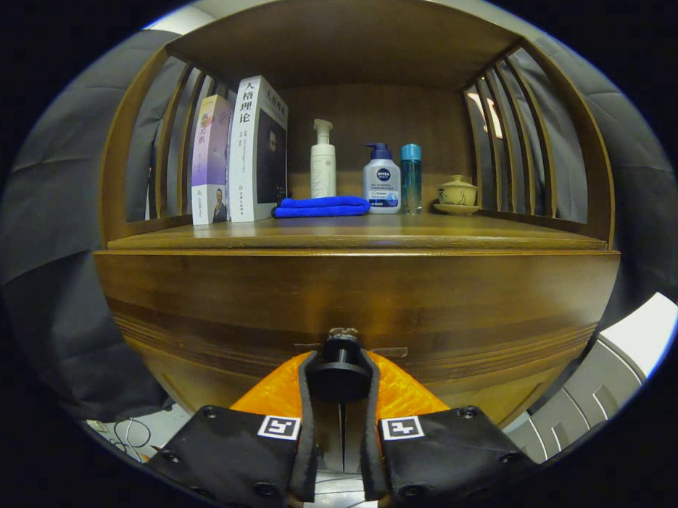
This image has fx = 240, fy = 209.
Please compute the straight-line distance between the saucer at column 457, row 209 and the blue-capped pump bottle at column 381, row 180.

145 mm.

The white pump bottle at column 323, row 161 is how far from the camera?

364 mm.

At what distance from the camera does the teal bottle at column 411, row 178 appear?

372 mm.

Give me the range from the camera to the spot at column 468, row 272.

143 mm.

